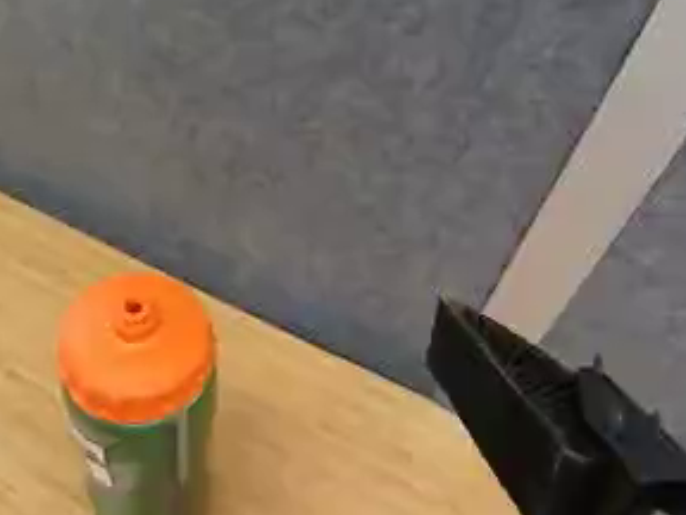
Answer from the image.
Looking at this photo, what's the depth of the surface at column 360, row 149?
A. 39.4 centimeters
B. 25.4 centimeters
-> A.
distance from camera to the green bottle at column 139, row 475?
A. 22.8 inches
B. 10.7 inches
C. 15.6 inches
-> B.
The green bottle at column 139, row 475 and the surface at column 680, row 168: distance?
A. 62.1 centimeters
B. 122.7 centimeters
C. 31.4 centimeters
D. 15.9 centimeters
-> C.
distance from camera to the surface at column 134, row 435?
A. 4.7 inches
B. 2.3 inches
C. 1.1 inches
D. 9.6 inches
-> D.
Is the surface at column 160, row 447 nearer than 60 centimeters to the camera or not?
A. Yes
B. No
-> A.
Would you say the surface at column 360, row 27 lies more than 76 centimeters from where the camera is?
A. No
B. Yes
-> A.
